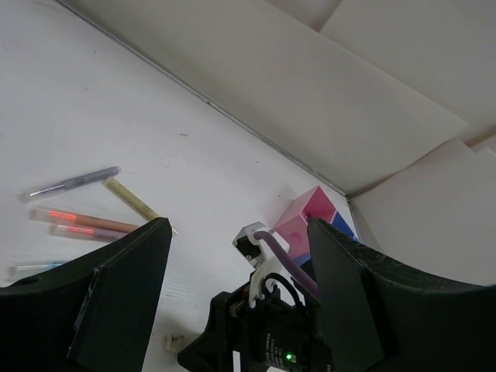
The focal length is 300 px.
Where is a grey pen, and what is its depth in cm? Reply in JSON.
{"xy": [66, 185], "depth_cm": 34.7}
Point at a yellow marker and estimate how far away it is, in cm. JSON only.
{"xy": [111, 182], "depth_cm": 39.2}
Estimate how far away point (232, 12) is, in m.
0.560
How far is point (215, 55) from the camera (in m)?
0.625
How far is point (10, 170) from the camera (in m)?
0.318
